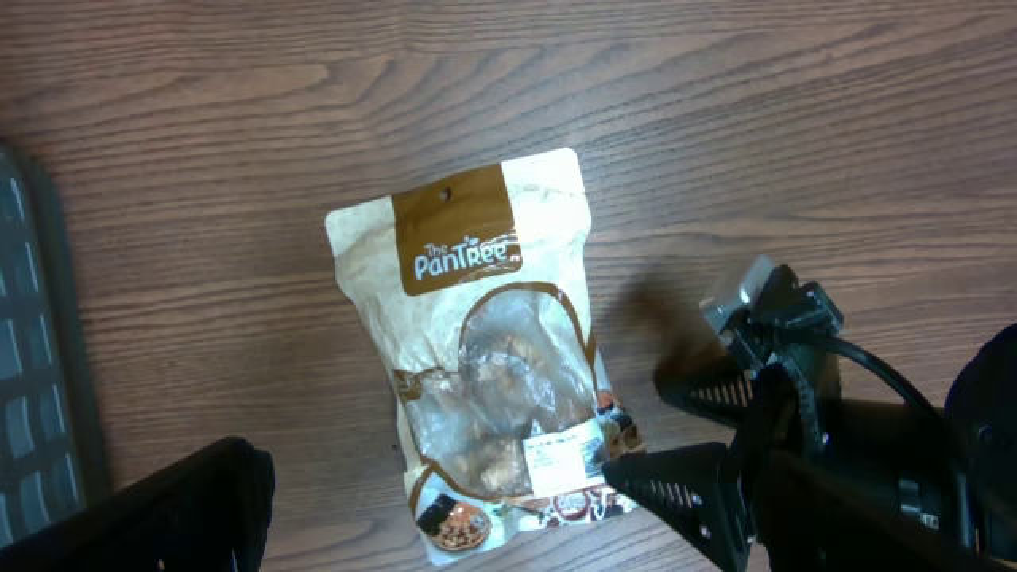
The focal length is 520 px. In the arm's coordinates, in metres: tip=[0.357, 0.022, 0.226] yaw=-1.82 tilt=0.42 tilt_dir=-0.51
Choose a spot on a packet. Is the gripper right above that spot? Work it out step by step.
Packet: pixel (461, 275)
Going straight down, the gripper lands at: (469, 327)
Offset right in the picture ~ -0.005 m
Offset up in the picture ~ 0.030 m
Picture right, in the arm's axes = (cos(yaw), sin(yaw)) = (cos(-1.82), sin(-1.82)) = (-0.247, -0.969)
Picture up, in the arm's axes = (-sin(yaw), cos(yaw)) = (0.969, -0.247)
Move = offset right * picture right + offset up * picture up = -0.005 * (-0.247, -0.969) + 0.030 * (0.969, -0.247) = (0.030, -0.003) m
New position = tip + move = (0.357, 0.022) + (0.030, -0.003) = (0.387, 0.019) m
Length of the move = sqrt(0.030**2 + (-0.003)**2) = 0.030 m
Lined up (within 0.02 m)? 0.030 >= 0.02, so no
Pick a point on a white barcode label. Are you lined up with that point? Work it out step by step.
White barcode label: pixel (563, 453)
Going straight down, the gripper lands at: (469, 327)
Offset right in the picture ~ 0.054 m
Offset up in the picture ~ -0.073 m
Picture right, in the arm's axes = (cos(yaw), sin(yaw)) = (cos(-1.82), sin(-1.82)) = (-0.247, -0.969)
Picture up, in the arm's axes = (-sin(yaw), cos(yaw)) = (0.969, -0.247)
Move = offset right * picture right + offset up * picture up = 0.054 * (-0.247, -0.969) + (-0.073) * (0.969, -0.247) = (-0.084, -0.034) m
New position = tip + move = (0.357, 0.022) + (-0.084, -0.034) = (0.273, -0.012) m
Length of the move = sqrt((-0.084)**2 + (-0.034)**2) = 0.091 m
Lined up (within 0.02 m)? 0.091 >= 0.02, so no
